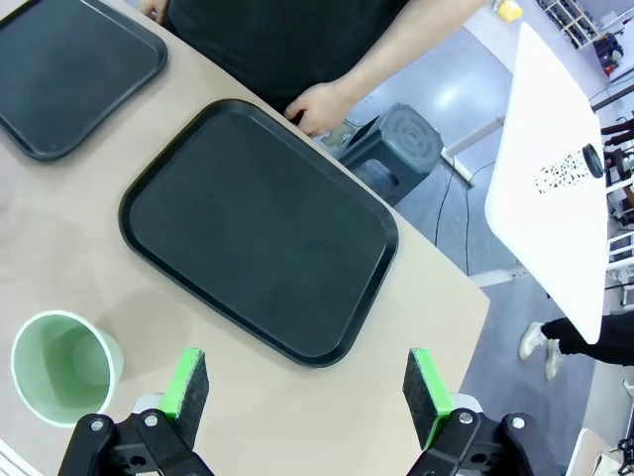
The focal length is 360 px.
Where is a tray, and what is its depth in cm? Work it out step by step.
Pixel: (241, 212)
Endpoints: (160, 153), (370, 307)
Apparent span = √((370 − 160)² + (307 − 153)²) = 260 px
Actual span ≈ 34.5 cm
Depth = focal length × actual span / apparent span = 360 × 34.5 / 260 = 47.8 cm
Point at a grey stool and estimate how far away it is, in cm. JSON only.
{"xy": [399, 139], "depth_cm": 121.9}
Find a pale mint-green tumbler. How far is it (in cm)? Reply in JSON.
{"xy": [66, 364], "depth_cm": 29.8}
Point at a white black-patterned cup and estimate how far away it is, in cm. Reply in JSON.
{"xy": [581, 166], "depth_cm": 62.4}
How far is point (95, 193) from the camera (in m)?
0.380
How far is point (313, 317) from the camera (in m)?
0.455
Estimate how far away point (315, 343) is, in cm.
44.8
